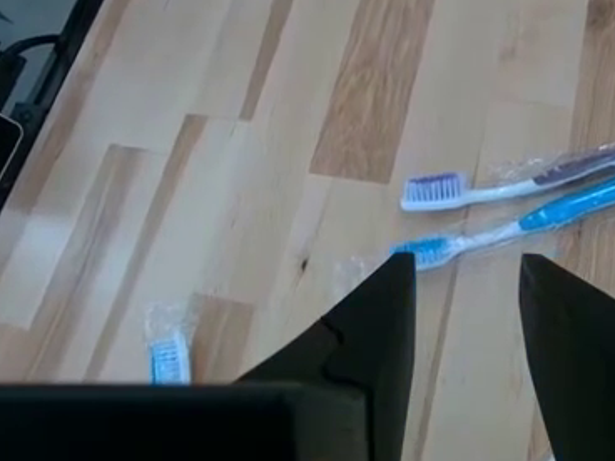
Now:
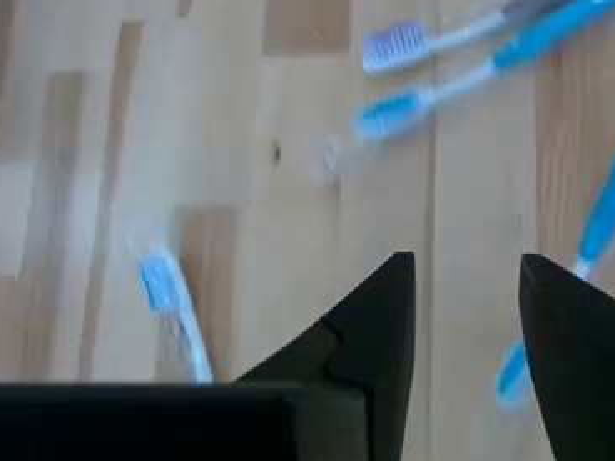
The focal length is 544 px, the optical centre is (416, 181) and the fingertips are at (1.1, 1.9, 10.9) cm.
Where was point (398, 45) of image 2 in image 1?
[436, 190]
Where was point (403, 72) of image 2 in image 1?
[437, 215]
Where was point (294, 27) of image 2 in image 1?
[344, 152]
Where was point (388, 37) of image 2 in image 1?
[428, 180]
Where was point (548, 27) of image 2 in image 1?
[575, 203]
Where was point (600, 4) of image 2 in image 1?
out of view
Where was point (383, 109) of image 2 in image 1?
[412, 246]
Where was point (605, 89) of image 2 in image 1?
out of view
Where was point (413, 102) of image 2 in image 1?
[441, 245]
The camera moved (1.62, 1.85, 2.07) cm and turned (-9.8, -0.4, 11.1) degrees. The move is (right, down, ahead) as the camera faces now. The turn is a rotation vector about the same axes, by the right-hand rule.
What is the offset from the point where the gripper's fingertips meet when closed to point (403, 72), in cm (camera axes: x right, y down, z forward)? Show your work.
In image 1: (437, 215)
Lens distortion: small
Without the rotation = (437, 215) rotated by (9.8, 0.4, -11.1) degrees = (438, 117)
Disparity in y = 117 - 72 = 45 px
Pixels from centre = 117 - 181 = -64 px
Depth = (focal length * move down - pixels from centre * move ahead) / disparity = (544 * 1.85 - (-64) * 2.07) / 45 = (1006.4 - (-132.48)) / 45 = 1138.88 / 45 = 25.3 cm
Right of the camera = (x - centre x) * depth / focal length = (403 - 416) * 25.3 / 544 = -0.6 cm
Down from the camera = (y - centre y) * depth / focal length = (72 - 181) * 25.3 / 544 = -5.1 cm
From the fingertips = (right, down, depth) - fingertips = (-0.6, -5.1, 25.3) - (1.1, 1.9, 10.9) = (-1.7, -7.0, 14.4) cm
Between the fingers? no
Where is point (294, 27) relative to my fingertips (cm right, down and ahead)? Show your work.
In image 1: (344, 152)
Lens distortion: small
Without the rotation = (344, 152) rotated by (9.8, 0.4, -11.1) degrees = (333, 72)
Disparity in y = 72 - 27 = 45 px
Pixels from centre = 72 - 181 = -109 px
Depth = (focal length * move down - pixels from centre * move ahead) / disparity = (544 * 1.85 - (-109) * 2.07) / 45 = (1006.4 - (-225.63)) / 45 = 1232.03 / 45 = 27.4 cm
Right of the camera = (x - centre x) * depth / focal length = (294 - 416) * 27.4 / 544 = -6.1 cm
Down from the camera = (y - centre y) * depth / focal length = (27 - 181) * 27.4 / 544 = -7.8 cm
From the fingertips = (right, down, depth) - fingertips = (-6.1, -7.8, 27.4) - (1.1, 1.9, 10.9) = (-7.2, -9.7, 16.5) cm
Between the fingers? no
